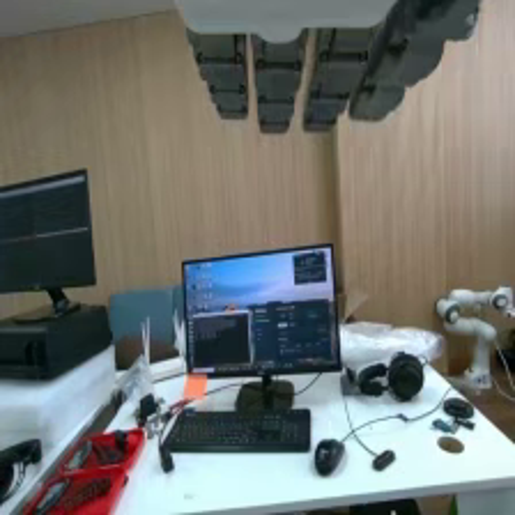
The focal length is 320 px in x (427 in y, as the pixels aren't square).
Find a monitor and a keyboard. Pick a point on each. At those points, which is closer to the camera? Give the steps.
Monitor: at (265, 316), depth: about 109.1 cm
Keyboard: at (288, 431), depth: about 92.0 cm
Depths: 92.0 < 109.1
Closer: keyboard
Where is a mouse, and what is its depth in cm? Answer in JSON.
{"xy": [329, 454], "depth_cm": 79.3}
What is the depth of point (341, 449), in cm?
81.6
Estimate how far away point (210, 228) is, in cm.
282.6
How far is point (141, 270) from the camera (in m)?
2.847
